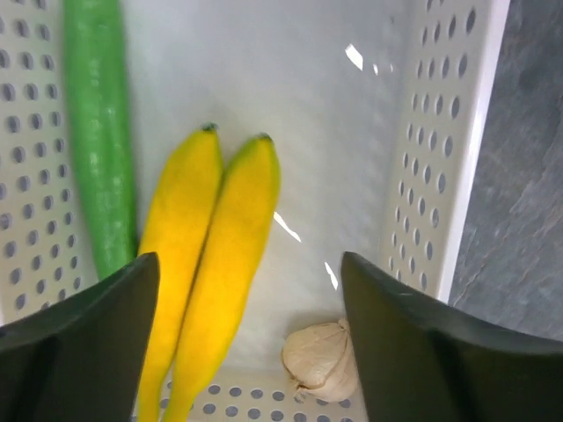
Question: Measured from the camera, is the yellow bananas located at 215,255 farther than the garlic bulb located at 322,360? Format: JSON
Answer: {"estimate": false}

Question: which of the spot at pixel 478,229 and the green cucumber located at 100,141 does the camera see from farther away
Format: JSON
Answer: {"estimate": "spot at pixel 478,229"}

Question: From the camera, how far is the spot at pixel 285,86, in m? Format: JSON
Answer: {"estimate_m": 0.213}

Question: From where this photo was taken, how far away is the spot at pixel 290,98, in m? Format: JSON
Answer: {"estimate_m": 0.215}

Question: the spot at pixel 255,196 vs the spot at pixel 107,356, which is further away
Format: JSON
Answer: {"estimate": "spot at pixel 255,196"}

Question: Depth check: is the spot at pixel 455,52 in front of the spot at pixel 406,23 from the camera's point of view? Format: JSON
Answer: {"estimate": true}

Question: I'm wondering how far the yellow bananas located at 215,255 is from the garlic bulb located at 322,360. Measure in m. Format: JSON
Answer: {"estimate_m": 0.093}

